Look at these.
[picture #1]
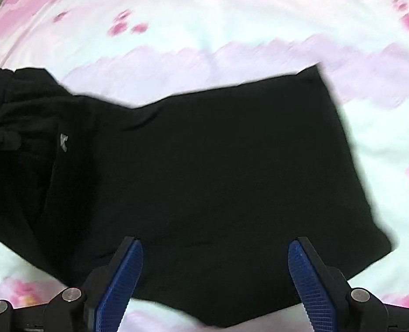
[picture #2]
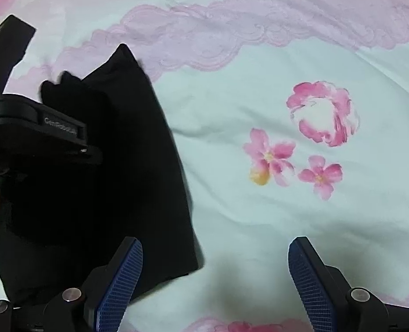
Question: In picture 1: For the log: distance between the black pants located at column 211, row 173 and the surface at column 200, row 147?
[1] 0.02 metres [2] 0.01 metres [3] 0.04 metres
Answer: [3] 0.04 metres

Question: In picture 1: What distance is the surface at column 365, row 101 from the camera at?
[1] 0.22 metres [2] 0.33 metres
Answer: [2] 0.33 metres

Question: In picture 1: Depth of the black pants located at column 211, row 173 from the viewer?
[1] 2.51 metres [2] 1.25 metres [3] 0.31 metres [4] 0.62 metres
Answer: [3] 0.31 metres

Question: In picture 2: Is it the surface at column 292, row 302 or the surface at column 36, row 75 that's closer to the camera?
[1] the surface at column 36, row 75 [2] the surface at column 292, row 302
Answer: [2] the surface at column 292, row 302

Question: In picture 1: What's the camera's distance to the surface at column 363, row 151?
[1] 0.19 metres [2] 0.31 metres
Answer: [2] 0.31 metres

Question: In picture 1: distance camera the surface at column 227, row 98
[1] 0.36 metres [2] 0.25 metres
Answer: [1] 0.36 metres

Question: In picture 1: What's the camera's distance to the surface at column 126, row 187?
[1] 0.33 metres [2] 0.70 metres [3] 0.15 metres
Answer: [1] 0.33 metres

